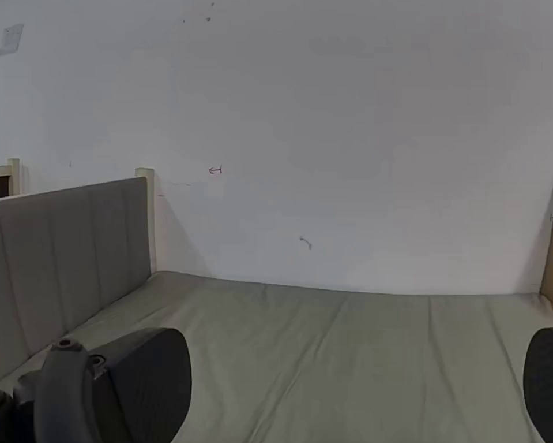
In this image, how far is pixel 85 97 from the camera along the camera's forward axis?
3.985 feet

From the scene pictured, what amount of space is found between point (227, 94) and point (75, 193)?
59.1 centimetres

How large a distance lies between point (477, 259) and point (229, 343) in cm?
87.2

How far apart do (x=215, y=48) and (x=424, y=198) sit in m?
0.904

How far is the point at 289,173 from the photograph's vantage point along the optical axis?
109.2cm

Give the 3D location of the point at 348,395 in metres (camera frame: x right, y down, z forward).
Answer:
(0.128, 0.360, 0.609)

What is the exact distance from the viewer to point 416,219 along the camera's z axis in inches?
40.64

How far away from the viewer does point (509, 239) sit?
0.973 metres

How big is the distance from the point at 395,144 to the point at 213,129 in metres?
0.629

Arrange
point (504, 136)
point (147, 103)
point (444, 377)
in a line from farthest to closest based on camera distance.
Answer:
point (147, 103) → point (504, 136) → point (444, 377)

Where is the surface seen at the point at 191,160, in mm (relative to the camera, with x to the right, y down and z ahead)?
(-313, -211, 1159)

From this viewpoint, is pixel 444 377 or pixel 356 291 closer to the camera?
pixel 444 377

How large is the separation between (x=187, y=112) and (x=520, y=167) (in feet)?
3.993

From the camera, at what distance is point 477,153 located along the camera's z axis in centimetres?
93.9

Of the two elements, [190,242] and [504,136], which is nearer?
[504,136]

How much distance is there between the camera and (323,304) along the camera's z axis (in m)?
1.025

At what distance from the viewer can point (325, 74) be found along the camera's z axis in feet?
3.271

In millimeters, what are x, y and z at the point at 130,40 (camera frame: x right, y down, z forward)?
(-627, -686, 1121)

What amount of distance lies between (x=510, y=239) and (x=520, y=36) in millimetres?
763

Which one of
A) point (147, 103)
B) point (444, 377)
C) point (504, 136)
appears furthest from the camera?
point (147, 103)

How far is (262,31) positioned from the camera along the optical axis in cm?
100.9

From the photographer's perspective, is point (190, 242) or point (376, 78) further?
point (190, 242)

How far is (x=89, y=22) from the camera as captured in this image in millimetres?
1148
